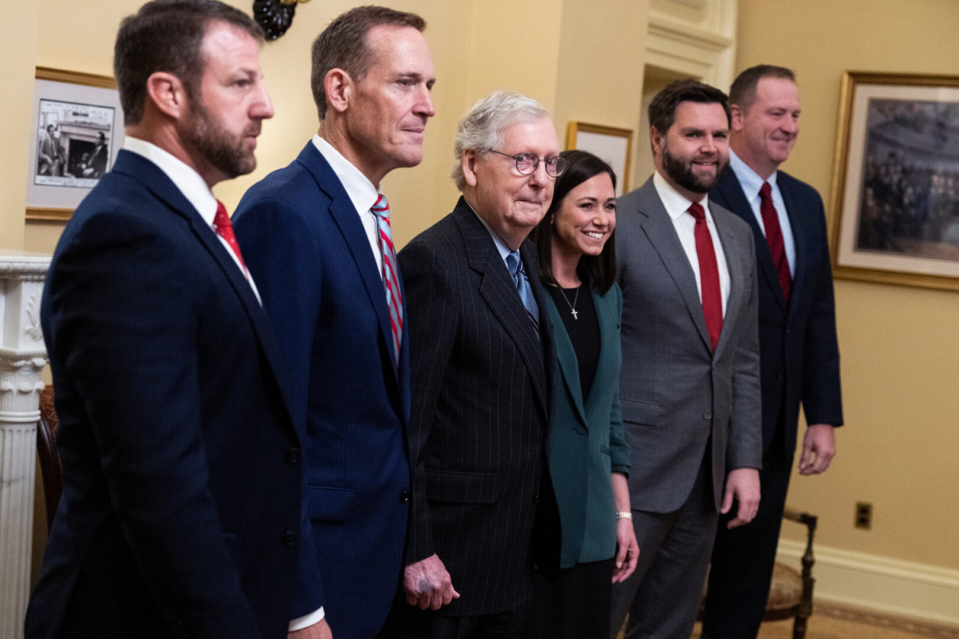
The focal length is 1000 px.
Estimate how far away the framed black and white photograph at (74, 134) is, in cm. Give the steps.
Opposite edges: (74, 71), (64, 222)
Actual size ≈ 39.5 cm
Apparent size = sqrt((74 - 64)^2 + (222 - 71)^2) = 151 px
Depth = focal length * actual size / apparent size = 1000 * 39.5 / 151 = 261.6 cm
